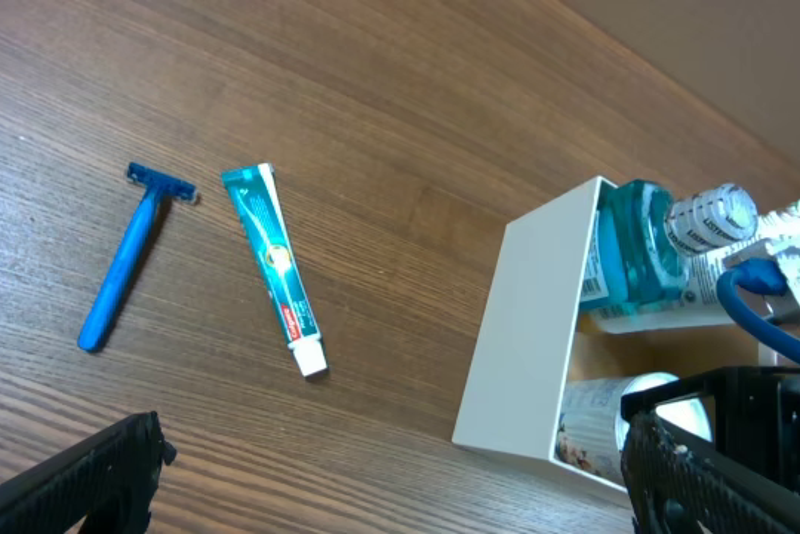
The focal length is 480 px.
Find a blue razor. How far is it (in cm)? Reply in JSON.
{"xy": [162, 184], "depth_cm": 29.3}
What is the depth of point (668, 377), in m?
0.313
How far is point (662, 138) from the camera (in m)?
0.524
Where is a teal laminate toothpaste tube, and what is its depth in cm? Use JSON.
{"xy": [248, 183], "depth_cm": 31.7}
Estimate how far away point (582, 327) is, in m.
0.412
